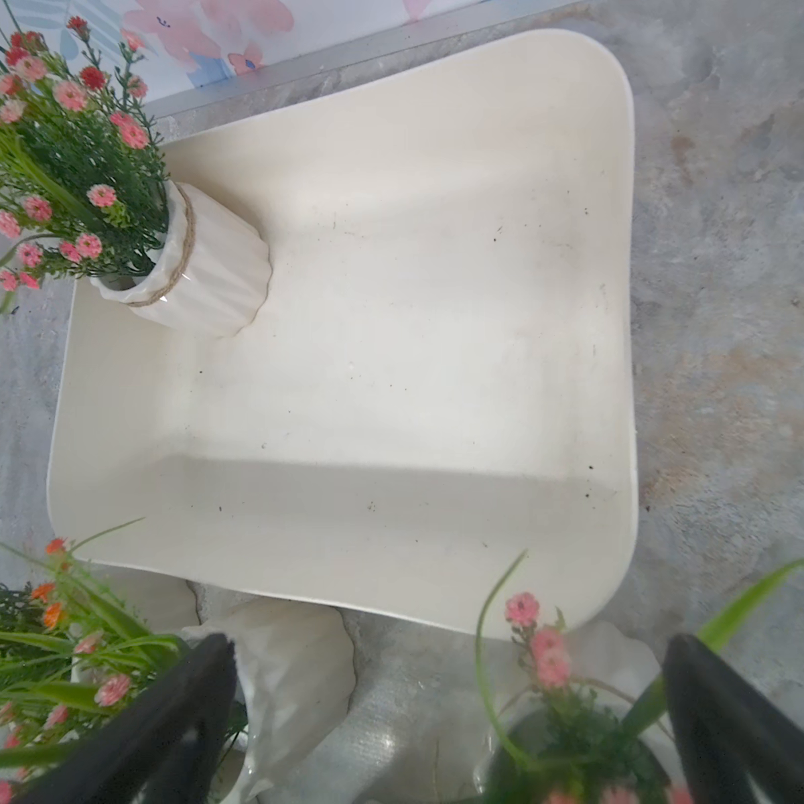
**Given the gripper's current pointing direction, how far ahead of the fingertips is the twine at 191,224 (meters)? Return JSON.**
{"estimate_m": 0.230}

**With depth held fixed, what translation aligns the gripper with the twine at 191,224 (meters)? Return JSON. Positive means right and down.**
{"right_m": -0.166, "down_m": -0.055}

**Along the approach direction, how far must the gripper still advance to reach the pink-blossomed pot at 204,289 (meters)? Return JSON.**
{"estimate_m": 0.234}

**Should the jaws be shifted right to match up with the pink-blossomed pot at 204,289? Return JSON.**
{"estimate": false}

